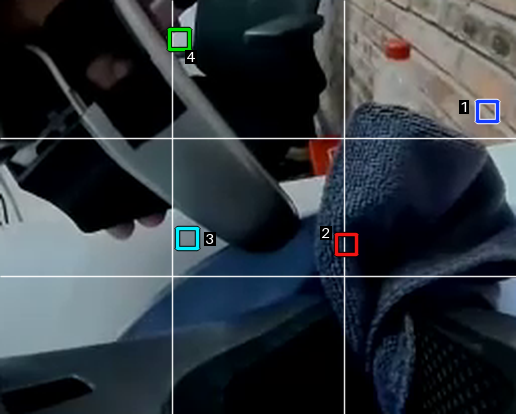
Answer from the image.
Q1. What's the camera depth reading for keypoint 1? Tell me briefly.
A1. It's about 28.8 cm away.

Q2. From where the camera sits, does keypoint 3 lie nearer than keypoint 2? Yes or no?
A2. no

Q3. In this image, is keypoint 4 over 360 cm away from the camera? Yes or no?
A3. no

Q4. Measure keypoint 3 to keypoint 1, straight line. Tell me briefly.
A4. Approximately 35.9 cm.

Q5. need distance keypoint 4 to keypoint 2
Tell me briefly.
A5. ~247.8 cm

